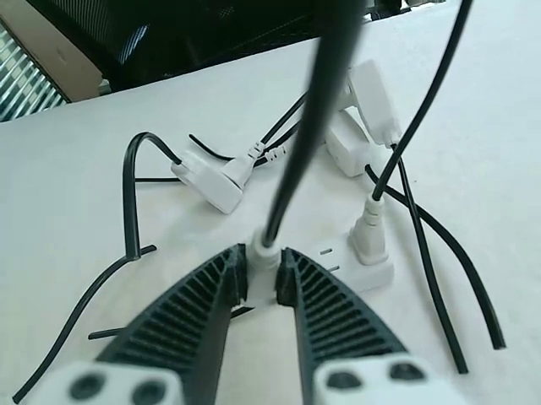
Query: So which is further, point (354, 337) or the white two-prong plug located at (258, 265)? Answer in a sentence.
Result: The white two-prong plug located at (258, 265) is more distant.
Query: So which is further, the outlet block located at (338, 258) or point (114, 283)? Answer in a sentence.
Result: Point (114, 283) is more distant.
Query: So which is further, point (262, 312) or the loose white plug located at (210, 181)? Answer in a sentence.
Result: The loose white plug located at (210, 181) is more distant.
Query: What's the z-distance of point (500, 109) from the camera, in millimeters? Tell me briefly.
Result: Close to 276 mm.
Query: What distance separates point (191, 183) from the camera, in millimeters? Tell me briefly.
Result: Close to 255 mm.
Query: Give the depth of point (452, 153) relative to the camera. [millimeters] Tell me briefly.
Result: Maybe 262 mm.
Query: Distance of point (196, 209) from the lens, in millimeters? Answer in a sentence.
Result: I'd estimate 287 mm.
